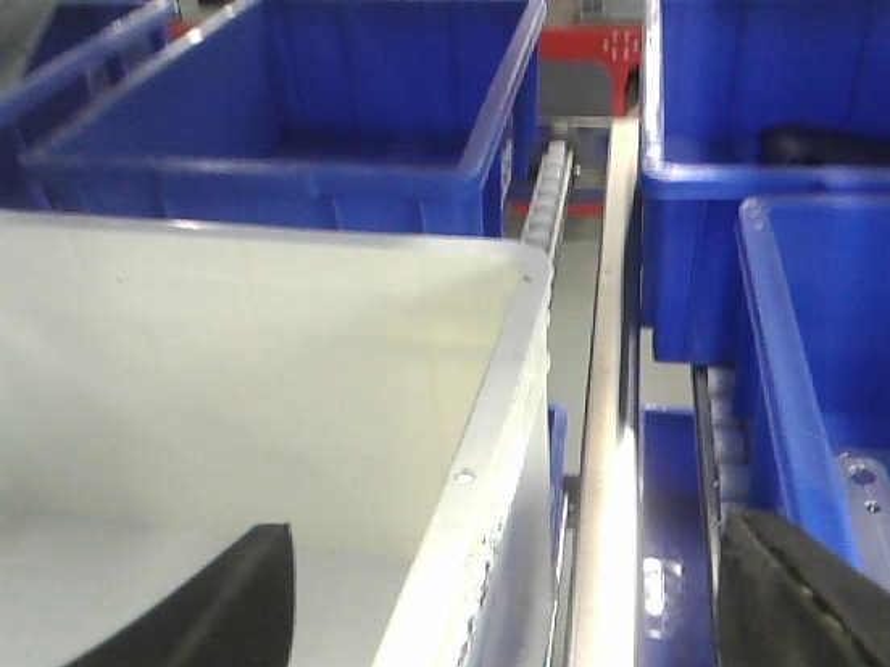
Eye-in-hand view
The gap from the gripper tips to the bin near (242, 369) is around 34 centimetres.
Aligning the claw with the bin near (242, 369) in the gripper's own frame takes 14 centimetres to the left and 9 centimetres down.
